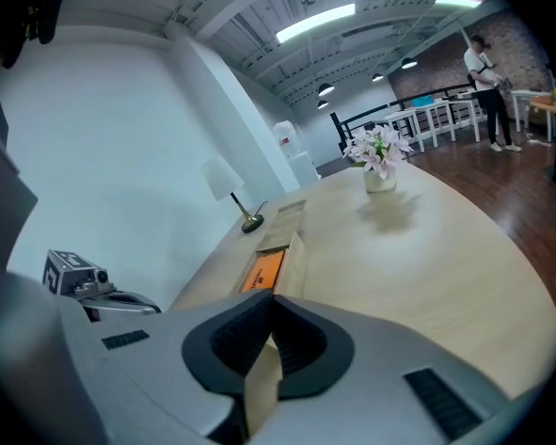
Can you tell me whether pixel (x=338, y=194) or the tissue pack near (x=263, y=270) is closer to the camera? Use a full sentence.
=> Of the two, pixel (x=338, y=194) and the tissue pack near (x=263, y=270), the one nearest the camera is the tissue pack near (x=263, y=270).
Does pixel (x=335, y=297) sit beyond the 10 cm mark from the camera?
=> yes
Please compare pixel (x=342, y=268) and pixel (x=177, y=137) and say which is nearer to the camera. Use a full sentence.
=> From the camera's viewpoint, the closer of pixel (x=342, y=268) and pixel (x=177, y=137) is pixel (x=342, y=268).
Give the 3D distance separating the tissue pack near (x=263, y=270) and pixel (x=335, y=297). I need it in centimetres. Tell me briefly.
=> Straight-line distance, the tissue pack near (x=263, y=270) to pixel (x=335, y=297): 14.5 cm.
